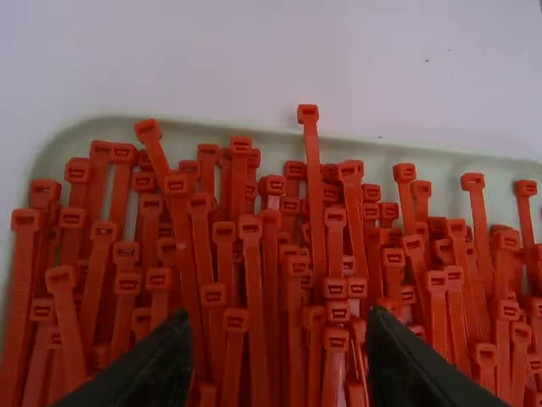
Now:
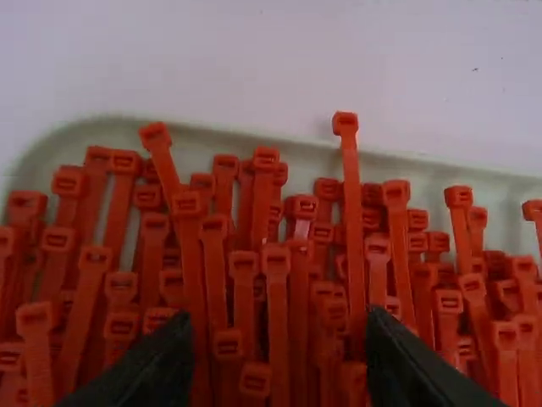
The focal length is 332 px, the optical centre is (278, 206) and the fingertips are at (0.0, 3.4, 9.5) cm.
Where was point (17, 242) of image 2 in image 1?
[41, 221]
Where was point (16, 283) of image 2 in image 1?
[42, 253]
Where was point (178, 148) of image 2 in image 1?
[167, 140]
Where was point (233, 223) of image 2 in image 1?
[215, 200]
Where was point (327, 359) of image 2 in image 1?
[293, 304]
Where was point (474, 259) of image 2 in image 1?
[418, 224]
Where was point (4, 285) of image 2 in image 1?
[34, 254]
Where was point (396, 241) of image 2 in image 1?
[351, 210]
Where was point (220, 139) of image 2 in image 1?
[203, 131]
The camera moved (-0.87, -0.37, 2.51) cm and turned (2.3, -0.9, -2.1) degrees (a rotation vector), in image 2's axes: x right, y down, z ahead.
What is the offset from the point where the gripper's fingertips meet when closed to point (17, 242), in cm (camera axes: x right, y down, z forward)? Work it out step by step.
Same point in image 1: (41, 221)
Lens distortion: small
Without the rotation = (41, 221) rotated by (-2.3, 0.9, 2.1) degrees = (48, 226)
Shift in x = 48 - 17 = 31 px
Pixels from centre = 48 - 278 = -230 px
Depth = (focal length * move right - pixels from centre * move ahead) / shift = (332 * (-0.87) - (-230) * 2.51) / 31 = (-288.84 - (-577.3)) / 31 = 288.46 / 31 = 9.3 cm
Right of the camera = (x - centre x) * depth / focal length = (17 - 278) * 9.3 / 332 = -7.3 cm
Down from the camera = (y - centre y) * depth / focal length = (242 - 206) * 9.3 / 332 = 1.0 cm
From the fingertips = (right, down, depth) - fingertips = (-7.3, 1.0, 9.3) - (0.0, 3.4, 9.5) = (-7.3, -2.4, -0.2) cm
Between the fingers? no
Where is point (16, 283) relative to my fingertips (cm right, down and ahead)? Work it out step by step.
Same point in image 1: (42, 253)
Lens distortion: small
Without the rotation = (42, 253) rotated by (-2.3, 0.9, 2.1) degrees = (47, 258)
Shift in x = 47 - 16 = 31 px
Pixels from centre = 47 - 278 = -231 px
Depth = (focal length * move right - pixels from centre * move ahead) / shift = (332 * (-0.87) - (-231) * 2.51) / 31 = (-288.84 - (-579.81)) / 31 = 290.97 / 31 = 9.4 cm
Right of the camera = (x - centre x) * depth / focal length = (16 - 278) * 9.4 / 332 = -7.4 cm
Down from the camera = (y - centre y) * depth / focal length = (283 - 206) * 9.4 / 332 = 2.2 cm
From the fingertips = (right, down, depth) - fingertips = (-7.4, 2.2, 9.4) - (0.0, 3.4, 9.5) = (-7.4, -1.2, -0.1) cm
Between the fingers? no
